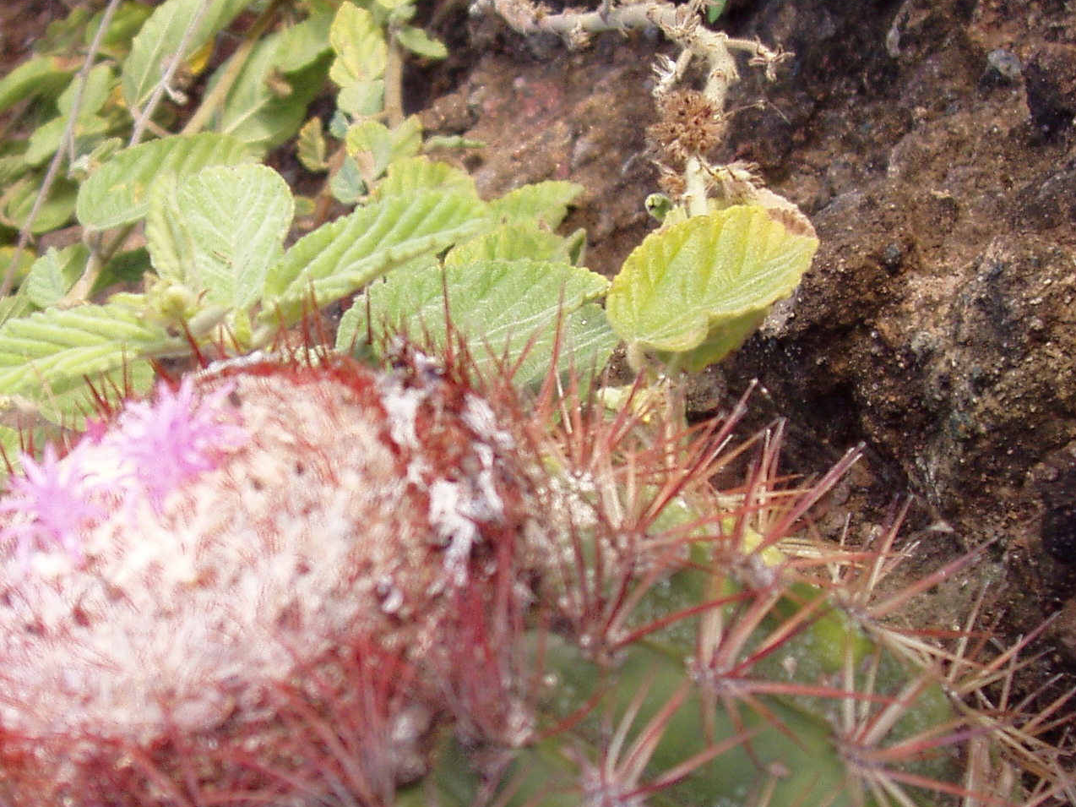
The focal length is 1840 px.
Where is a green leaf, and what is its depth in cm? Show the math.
Position in the image: (490, 313)
Edge pixels: (350, 309), (612, 330)
Size in the image = √((612 - 350)² + (330 - 309)²) = 263 px
Actual size ≈ 4.2 cm
Distance = focal length · actual size / size in the image = 1840 · 4.2 / 263 = 29.4 cm
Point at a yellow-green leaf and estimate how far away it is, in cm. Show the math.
Position in the image: (705, 276)
Edge pixels: (609, 318), (810, 236)
Size in the image = √((810 - 609)² + (318 - 236)²) = 217 px
Actual size ≈ 3.3 cm
Distance = focal length · actual size / size in the image = 1840 · 3.3 / 217 = 28.0 cm
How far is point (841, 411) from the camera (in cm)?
32.0
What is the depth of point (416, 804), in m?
0.21
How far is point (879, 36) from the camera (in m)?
0.34
